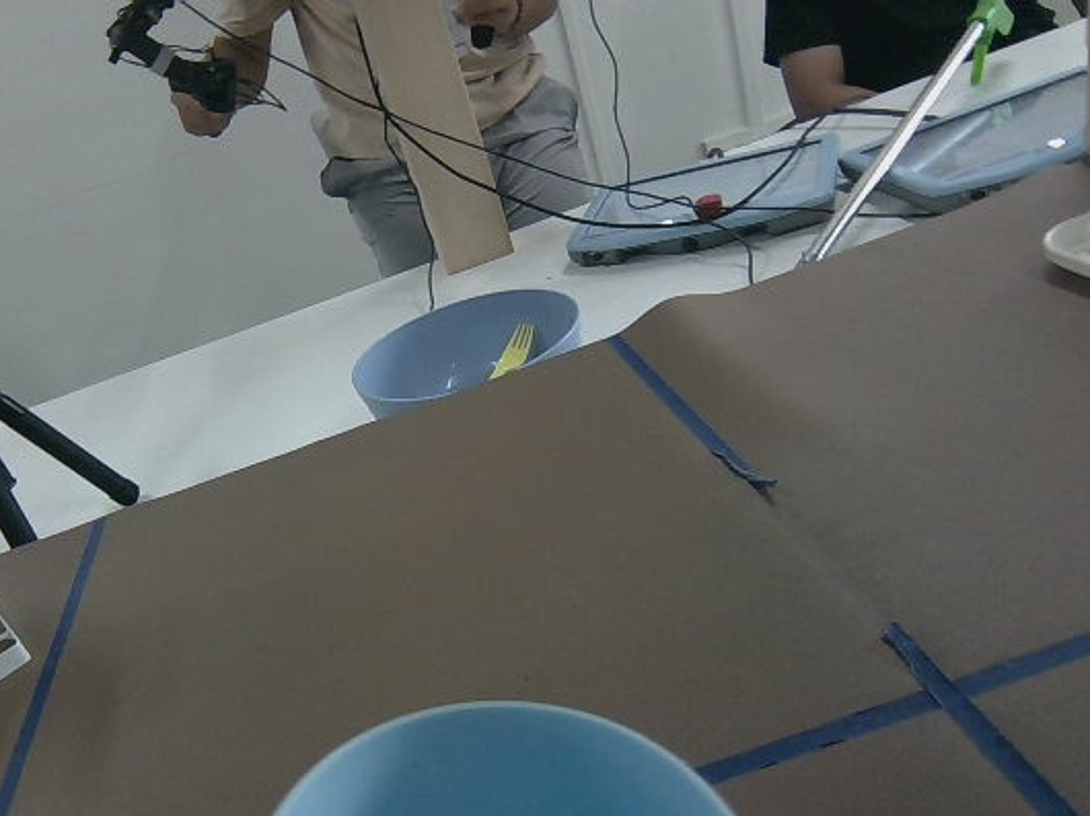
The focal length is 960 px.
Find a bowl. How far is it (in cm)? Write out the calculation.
Pixel: (439, 354)
Opposite edges: (355, 382), (576, 306)
Apparent span = √((576 − 355)² + (382 − 306)²) = 234 px
Actual span ≈ 19.6 cm
Depth = focal length × actual span / apparent span = 960 × 19.6 / 234 = 80.4 cm
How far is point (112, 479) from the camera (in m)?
0.939
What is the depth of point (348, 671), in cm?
46.4
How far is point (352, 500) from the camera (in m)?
0.609
